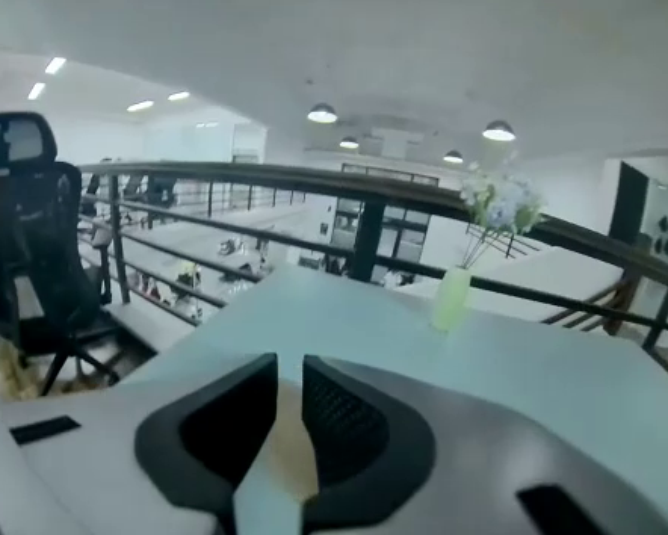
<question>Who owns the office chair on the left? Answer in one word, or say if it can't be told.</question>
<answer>Unknown</answer>
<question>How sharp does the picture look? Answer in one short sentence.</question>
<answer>The picture looks soft and somewhat blurry.</answer>
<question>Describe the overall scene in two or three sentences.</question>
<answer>A black two-fingered gripper hangs over a pale table on which a light green vessel holds pale flowers. Behind the table is a dark railing overlooking a lower floor of a large white indoor space. A black mesh office chair stands at the left, and lamps hang from the ceiling.</answer>
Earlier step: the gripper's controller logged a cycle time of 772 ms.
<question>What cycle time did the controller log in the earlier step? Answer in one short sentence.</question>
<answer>The controller logged a cycle time of 772 ms.</answer>
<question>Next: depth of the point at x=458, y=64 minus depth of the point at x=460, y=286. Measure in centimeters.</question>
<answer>The point at x=458, y=64 is 226.6 centimetres farther back.</answer>
